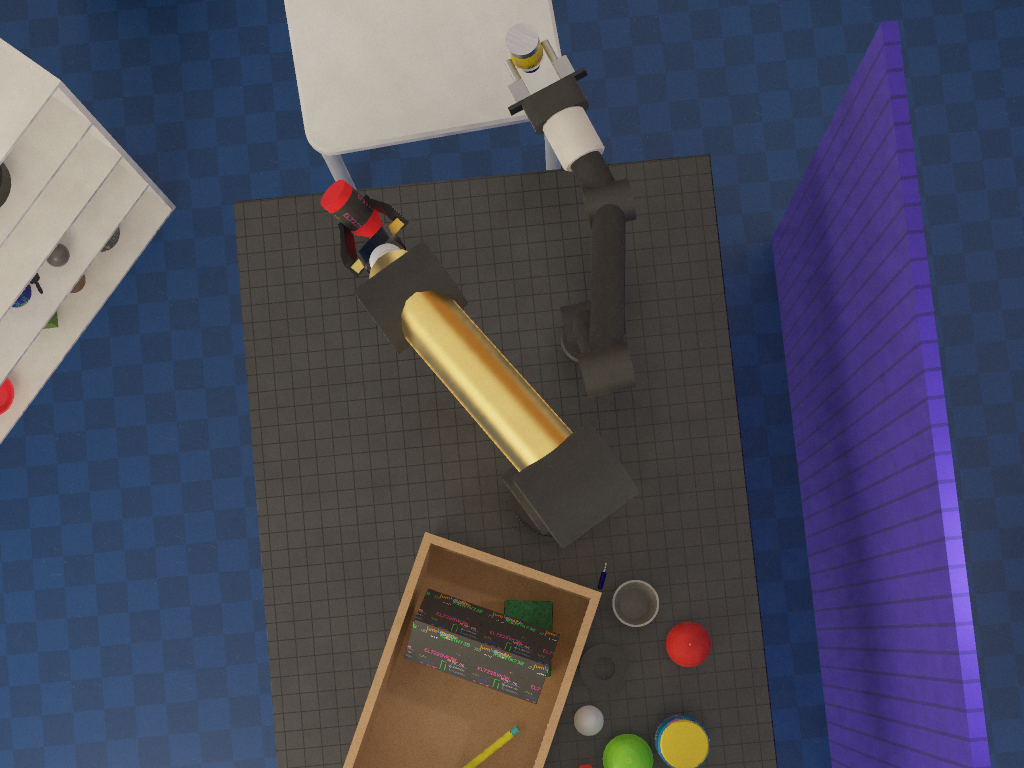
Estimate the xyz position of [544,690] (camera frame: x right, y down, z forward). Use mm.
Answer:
(47, 440, 2819)

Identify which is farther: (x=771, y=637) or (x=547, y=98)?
(x=771, y=637)

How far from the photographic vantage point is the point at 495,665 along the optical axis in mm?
2707

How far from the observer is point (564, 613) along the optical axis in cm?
283.2

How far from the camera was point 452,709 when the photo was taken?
9.248 feet

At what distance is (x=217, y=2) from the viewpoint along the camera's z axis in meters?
3.754

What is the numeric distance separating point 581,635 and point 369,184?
1278mm

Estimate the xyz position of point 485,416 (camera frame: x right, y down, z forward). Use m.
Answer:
(-0.031, 0.038, 2.308)

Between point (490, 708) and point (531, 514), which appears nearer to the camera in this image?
point (531, 514)

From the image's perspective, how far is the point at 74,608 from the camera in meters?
3.613

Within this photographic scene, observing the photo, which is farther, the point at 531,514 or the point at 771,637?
the point at 771,637

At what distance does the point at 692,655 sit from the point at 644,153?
1234 millimetres

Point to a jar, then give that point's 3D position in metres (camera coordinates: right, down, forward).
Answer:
[682, 742], at (0.233, 0.490, 2.682)

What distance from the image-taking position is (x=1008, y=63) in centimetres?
369.4

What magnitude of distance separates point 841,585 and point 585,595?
2.104 ft

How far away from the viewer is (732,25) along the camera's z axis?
371.9 cm

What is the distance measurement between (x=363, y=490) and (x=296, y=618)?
0.685ft

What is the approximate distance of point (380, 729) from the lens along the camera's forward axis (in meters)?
2.818
